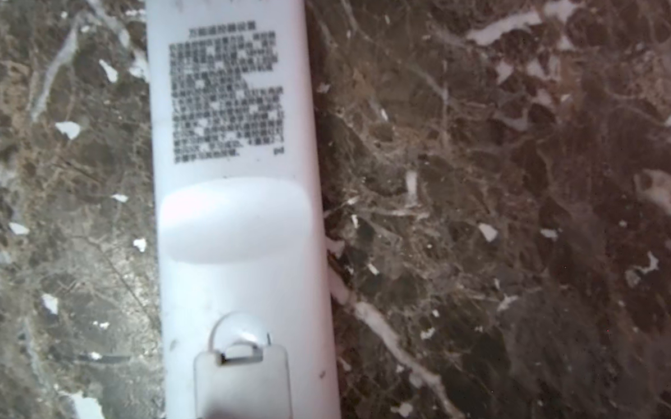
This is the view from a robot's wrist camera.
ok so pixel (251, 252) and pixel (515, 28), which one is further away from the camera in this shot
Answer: pixel (515, 28)
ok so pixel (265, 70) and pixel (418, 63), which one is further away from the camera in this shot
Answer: pixel (418, 63)
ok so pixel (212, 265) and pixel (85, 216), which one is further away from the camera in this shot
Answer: pixel (85, 216)
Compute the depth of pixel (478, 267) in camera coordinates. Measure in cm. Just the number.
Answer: 12.3
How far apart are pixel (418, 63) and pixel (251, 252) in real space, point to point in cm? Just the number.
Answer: 8.3
